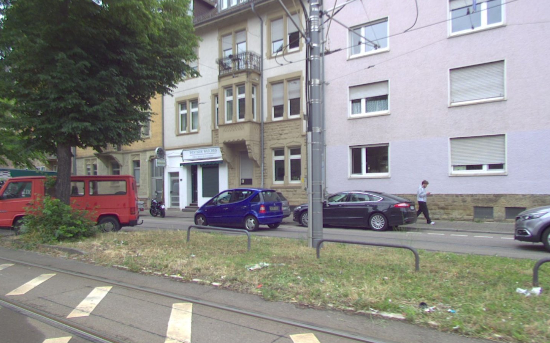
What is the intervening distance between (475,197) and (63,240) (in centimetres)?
1510

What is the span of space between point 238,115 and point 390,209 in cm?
1137

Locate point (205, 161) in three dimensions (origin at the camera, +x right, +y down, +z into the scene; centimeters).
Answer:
(-438, -61, 2382)

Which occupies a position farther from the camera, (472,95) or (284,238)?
(472,95)

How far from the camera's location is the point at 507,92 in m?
15.4

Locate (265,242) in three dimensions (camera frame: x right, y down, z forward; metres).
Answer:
(-0.24, 1.76, 9.52)

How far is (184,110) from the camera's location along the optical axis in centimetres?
2634

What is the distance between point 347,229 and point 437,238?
11.5ft

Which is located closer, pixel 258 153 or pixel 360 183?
pixel 360 183

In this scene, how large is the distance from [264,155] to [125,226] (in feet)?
33.9

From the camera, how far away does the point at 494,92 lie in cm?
1577

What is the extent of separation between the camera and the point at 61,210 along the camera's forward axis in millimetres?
9841

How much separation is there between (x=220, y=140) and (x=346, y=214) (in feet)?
34.5

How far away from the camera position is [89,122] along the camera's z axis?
11384 millimetres

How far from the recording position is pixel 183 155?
998 inches

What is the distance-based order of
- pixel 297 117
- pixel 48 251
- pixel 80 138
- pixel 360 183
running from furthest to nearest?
pixel 297 117 → pixel 360 183 → pixel 80 138 → pixel 48 251

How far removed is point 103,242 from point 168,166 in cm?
1733

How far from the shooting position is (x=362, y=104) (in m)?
18.8

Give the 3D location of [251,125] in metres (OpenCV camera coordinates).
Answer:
(-1.35, -2.49, 21.28)

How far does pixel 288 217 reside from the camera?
13502 millimetres

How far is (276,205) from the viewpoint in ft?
43.2

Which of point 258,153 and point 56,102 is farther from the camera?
point 258,153

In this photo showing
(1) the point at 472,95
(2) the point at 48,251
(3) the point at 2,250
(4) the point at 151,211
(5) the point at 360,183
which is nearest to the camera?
(2) the point at 48,251
